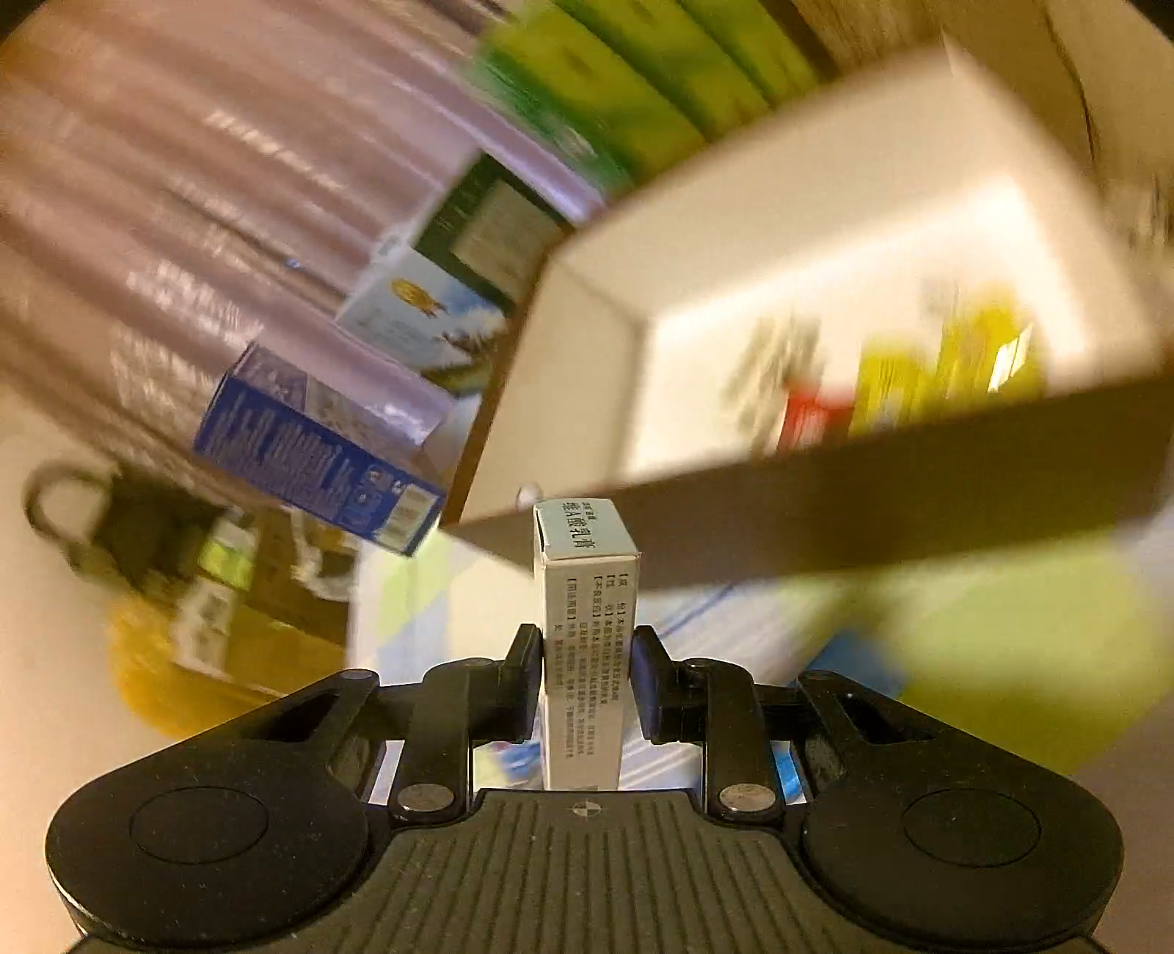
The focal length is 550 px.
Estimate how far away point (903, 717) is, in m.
0.071
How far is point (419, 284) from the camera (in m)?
0.420
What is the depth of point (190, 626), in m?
1.222
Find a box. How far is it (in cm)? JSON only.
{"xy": [585, 551], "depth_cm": 11.0}
